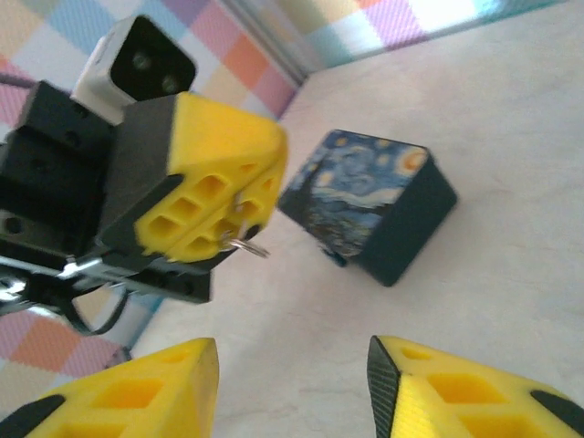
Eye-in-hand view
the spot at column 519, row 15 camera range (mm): 456
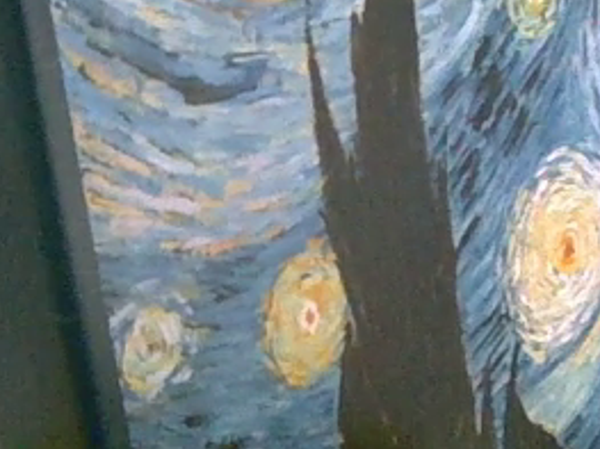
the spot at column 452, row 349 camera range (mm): 88
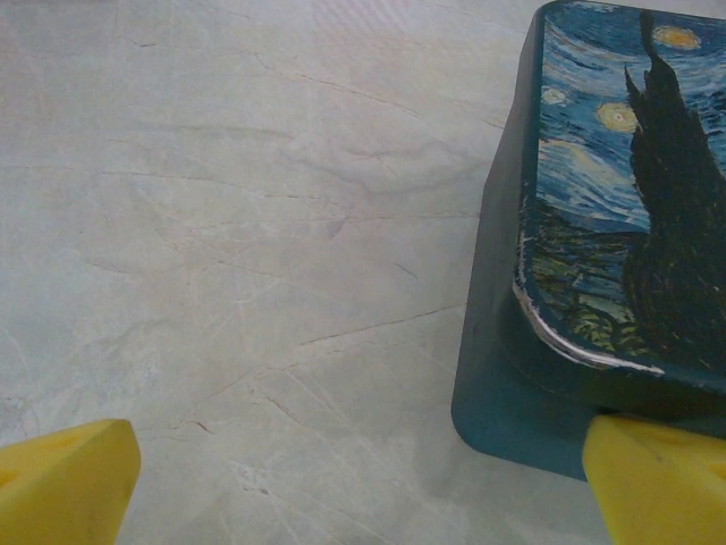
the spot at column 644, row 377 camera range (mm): 73
